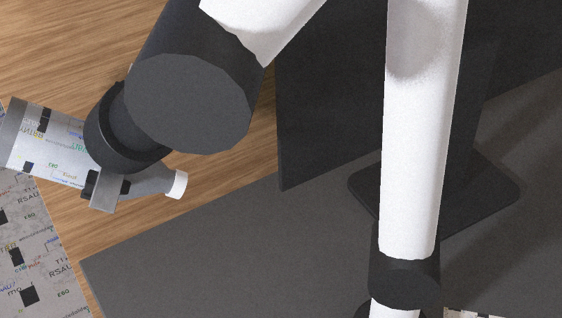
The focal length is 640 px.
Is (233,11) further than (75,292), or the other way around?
(75,292)

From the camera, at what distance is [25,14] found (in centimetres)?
63.4

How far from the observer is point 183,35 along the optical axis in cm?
33.8

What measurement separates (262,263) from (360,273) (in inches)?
5.27

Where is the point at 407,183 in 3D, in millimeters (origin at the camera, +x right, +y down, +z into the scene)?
(109, 21, 549)

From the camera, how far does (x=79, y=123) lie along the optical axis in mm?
609

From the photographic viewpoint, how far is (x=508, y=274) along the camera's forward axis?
85.3cm

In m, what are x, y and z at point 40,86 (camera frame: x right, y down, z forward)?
(-0.261, -0.079, 0.690)

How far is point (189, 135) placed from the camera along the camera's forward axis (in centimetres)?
36.6

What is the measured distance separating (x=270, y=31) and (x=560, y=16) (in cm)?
63.3

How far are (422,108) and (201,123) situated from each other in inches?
7.98

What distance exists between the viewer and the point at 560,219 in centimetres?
91.9

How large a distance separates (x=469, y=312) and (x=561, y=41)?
398 mm

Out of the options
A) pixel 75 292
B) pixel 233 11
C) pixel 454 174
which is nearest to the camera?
pixel 233 11

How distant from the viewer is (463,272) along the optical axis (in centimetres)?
85.7

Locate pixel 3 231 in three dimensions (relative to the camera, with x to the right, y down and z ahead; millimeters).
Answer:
(-782, 203, 1786)

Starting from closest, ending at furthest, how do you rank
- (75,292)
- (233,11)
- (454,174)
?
1. (233,11)
2. (454,174)
3. (75,292)

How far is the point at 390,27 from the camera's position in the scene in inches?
18.16

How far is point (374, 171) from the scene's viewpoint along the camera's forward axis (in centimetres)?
98.1

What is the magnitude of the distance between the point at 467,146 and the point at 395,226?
33.2cm

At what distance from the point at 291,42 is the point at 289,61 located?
0.021m
